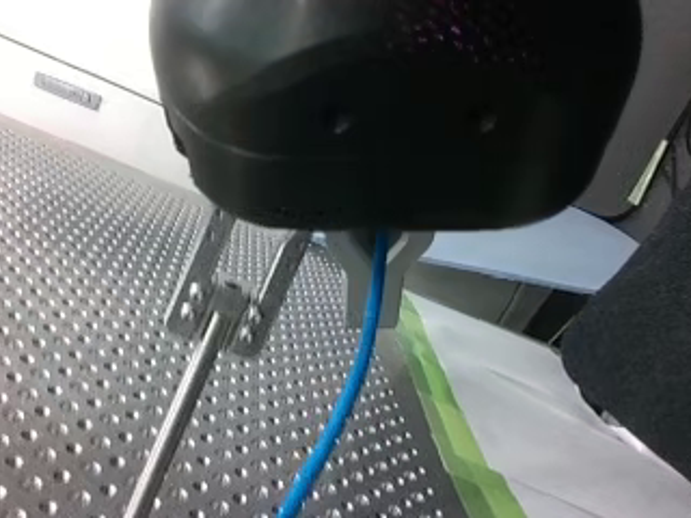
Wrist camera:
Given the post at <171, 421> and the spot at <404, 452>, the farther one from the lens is the spot at <404, 452>.
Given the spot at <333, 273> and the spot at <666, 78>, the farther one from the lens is the spot at <666, 78>.
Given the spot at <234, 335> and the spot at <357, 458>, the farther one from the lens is the spot at <357, 458>.
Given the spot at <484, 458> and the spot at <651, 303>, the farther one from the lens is the spot at <651, 303>.
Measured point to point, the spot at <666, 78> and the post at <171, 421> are 126.6 cm apart.
